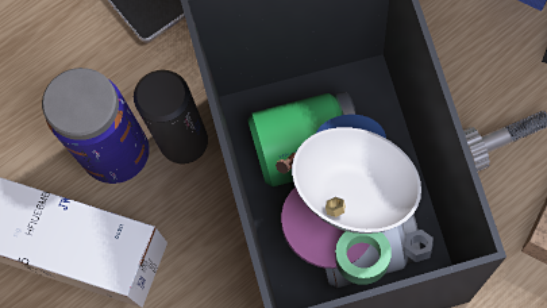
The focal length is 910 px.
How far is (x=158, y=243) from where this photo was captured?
0.942 meters

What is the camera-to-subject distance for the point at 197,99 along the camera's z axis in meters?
1.026

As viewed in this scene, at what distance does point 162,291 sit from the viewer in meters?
0.959

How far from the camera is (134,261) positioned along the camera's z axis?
35.37 inches

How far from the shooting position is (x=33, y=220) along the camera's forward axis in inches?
36.17

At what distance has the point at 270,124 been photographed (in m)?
0.924

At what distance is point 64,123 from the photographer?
867 mm

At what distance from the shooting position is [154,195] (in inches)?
39.11

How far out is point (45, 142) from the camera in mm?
1021
